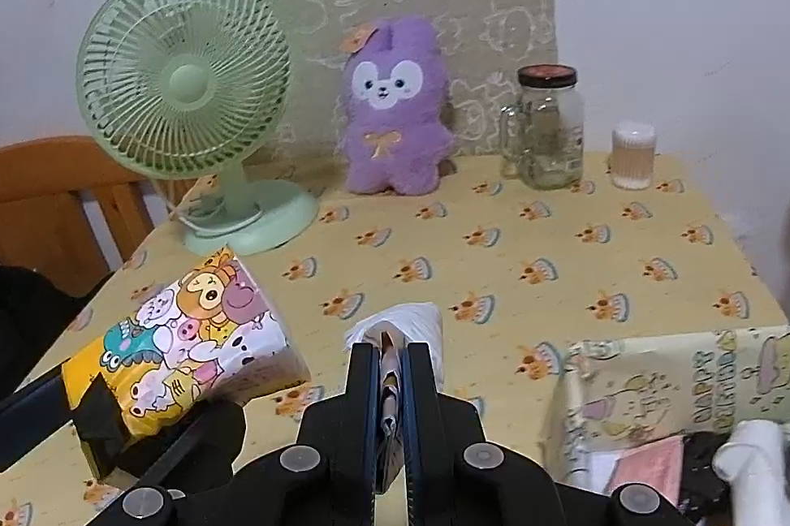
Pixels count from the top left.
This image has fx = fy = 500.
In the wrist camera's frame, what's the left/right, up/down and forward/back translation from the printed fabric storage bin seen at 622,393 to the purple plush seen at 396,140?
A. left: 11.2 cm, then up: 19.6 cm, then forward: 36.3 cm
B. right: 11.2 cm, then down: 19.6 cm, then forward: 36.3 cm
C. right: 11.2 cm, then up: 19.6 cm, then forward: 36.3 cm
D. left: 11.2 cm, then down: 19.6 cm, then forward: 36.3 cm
A. left: 11.2 cm, then up: 19.6 cm, then forward: 36.3 cm
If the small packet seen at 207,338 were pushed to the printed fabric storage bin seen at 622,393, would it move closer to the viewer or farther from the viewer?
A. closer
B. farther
B. farther
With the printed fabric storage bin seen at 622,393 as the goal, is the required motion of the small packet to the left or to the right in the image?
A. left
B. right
B. right
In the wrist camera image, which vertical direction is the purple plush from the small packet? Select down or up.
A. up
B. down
A. up
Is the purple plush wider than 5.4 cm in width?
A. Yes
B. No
A. Yes
